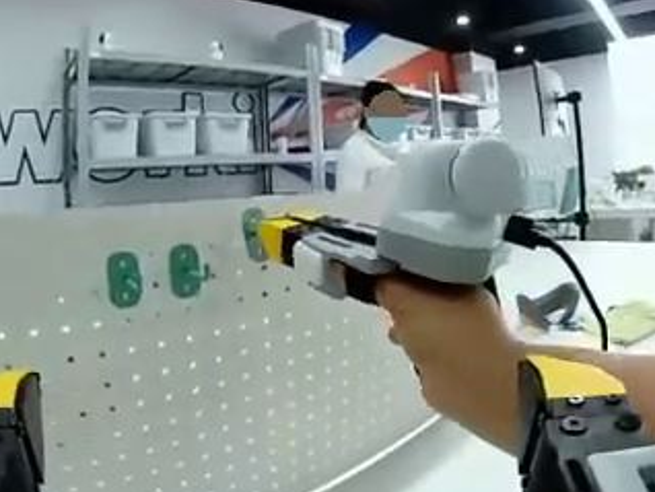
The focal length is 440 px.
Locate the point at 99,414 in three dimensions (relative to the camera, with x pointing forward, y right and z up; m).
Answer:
(0.305, -0.178, -0.147)

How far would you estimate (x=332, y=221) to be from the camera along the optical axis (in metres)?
0.323

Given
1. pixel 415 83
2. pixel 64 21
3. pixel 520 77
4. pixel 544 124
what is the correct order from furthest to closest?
pixel 520 77 → pixel 415 83 → pixel 64 21 → pixel 544 124

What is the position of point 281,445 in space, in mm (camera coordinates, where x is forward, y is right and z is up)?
(437, -43, -219)

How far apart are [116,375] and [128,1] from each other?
2.909 metres

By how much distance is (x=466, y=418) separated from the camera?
8.51 inches

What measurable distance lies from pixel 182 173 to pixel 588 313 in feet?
8.303

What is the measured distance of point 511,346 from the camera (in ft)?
0.703

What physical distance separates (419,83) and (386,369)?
4.496 m

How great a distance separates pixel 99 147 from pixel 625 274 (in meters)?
2.317

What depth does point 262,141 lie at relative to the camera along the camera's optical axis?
3.170m

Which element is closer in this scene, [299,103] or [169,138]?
[169,138]

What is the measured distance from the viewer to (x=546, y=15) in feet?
13.937

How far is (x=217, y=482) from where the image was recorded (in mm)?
388

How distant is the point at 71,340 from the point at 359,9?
13.816ft

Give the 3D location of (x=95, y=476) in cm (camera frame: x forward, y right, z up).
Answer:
(30.4, -18.9, -21.3)

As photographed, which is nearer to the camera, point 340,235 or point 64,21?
point 340,235

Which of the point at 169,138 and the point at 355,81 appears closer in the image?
the point at 169,138

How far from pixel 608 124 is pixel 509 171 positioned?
245.37 inches

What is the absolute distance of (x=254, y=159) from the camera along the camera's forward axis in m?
2.463

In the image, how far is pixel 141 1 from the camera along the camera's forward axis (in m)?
2.408

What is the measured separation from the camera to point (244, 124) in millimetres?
2394

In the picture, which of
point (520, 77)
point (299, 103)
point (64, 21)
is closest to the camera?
point (64, 21)
